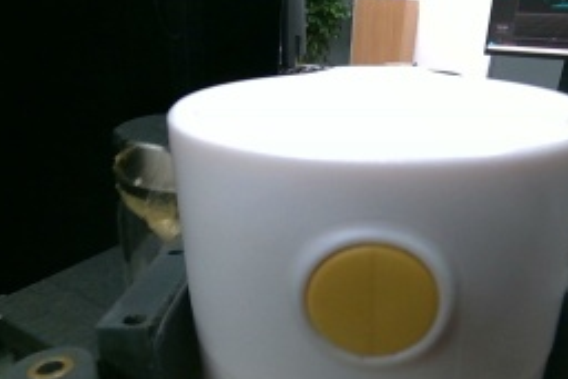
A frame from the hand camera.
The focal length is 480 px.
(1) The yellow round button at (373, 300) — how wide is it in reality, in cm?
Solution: 1.5 cm wide.
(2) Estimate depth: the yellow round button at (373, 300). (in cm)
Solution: The depth is 5.6 cm.
